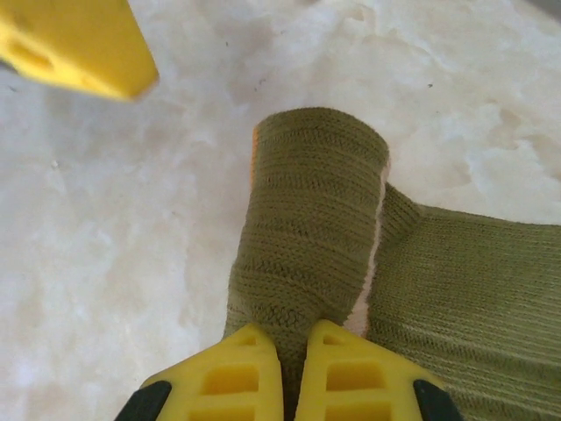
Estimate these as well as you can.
Quick one: depth of the point at <278, 174>?
I'd say 9.9 centimetres.
What's the range from the camera to the point at <298, 171>?
Somewhere near 9.7 centimetres.
Give the depth of the point at <493, 161> relative to the camera.
Roughly 13.8 centimetres from the viewpoint.
I need to know which is nearer the camera, the point at <54, 257> or the point at <100, 51>.
The point at <100, 51> is closest.
depth from camera for the point at <361, 96>
It's about 16.0 centimetres away.
What's the spatial distance between the point at <493, 161> and the point at <100, 51>?
Roughly 14.6 centimetres in a straight line.
